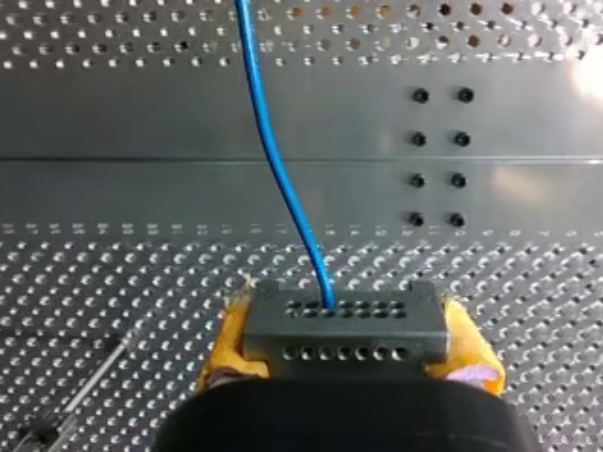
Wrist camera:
Question: Depth check: which is nearer the camera, point x=537, y=27 or point x=189, y=283? Reply in plain English.
Answer: Closer: point x=537, y=27

Question: how far away is point x=112, y=311 from the camera in this shot
Reply in plain English.
Answer: That's 48.6 cm.

Question: How far off is point x=336, y=253 from whoever took this picture? Reply in plain English.
Answer: Looks like 44.2 cm.

Question: Can you tell how far point x=206, y=307 is from the camera? Reply in plain English.
Answer: I'd say 47.4 cm.

Question: Say the depth of point x=51, y=179. Reply in plain English.
Answer: About 45.5 cm from the camera.

Question: Please report the distance between the lens and point x=87, y=242. Reply in plain English.
Answer: 46.9 cm.

Question: How far from point x=87, y=242 is point x=112, y=311? Reply in plain English.
Answer: 6.3 cm or so.

